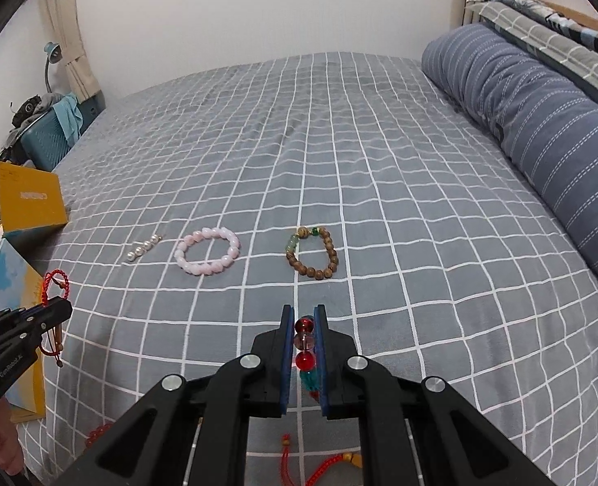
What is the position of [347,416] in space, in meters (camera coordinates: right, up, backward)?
(0.014, -0.051, -0.060)

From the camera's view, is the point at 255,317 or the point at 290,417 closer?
the point at 290,417

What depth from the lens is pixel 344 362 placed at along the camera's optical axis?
7.1 centimetres

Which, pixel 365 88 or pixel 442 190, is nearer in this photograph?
pixel 442 190

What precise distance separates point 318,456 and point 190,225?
289 millimetres

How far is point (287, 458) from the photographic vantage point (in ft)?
0.434

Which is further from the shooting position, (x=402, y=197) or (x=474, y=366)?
(x=402, y=197)

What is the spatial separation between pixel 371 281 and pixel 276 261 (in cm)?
9.3

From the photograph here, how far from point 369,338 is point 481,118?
60.9 cm

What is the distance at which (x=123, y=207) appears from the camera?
0.357 metres

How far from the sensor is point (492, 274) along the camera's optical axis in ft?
0.664

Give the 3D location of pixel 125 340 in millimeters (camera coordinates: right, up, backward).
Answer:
(-177, -96, -196)

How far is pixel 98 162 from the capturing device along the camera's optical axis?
0.546 meters

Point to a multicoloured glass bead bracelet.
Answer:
(305,349)

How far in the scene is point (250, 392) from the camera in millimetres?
63

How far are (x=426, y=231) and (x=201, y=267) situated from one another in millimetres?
248

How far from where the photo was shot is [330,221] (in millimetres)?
282

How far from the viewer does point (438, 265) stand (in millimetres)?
224
